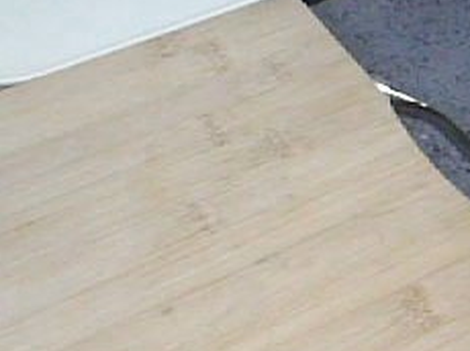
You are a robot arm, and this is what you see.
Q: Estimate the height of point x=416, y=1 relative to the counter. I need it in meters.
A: 0.000
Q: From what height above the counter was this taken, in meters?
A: 0.297
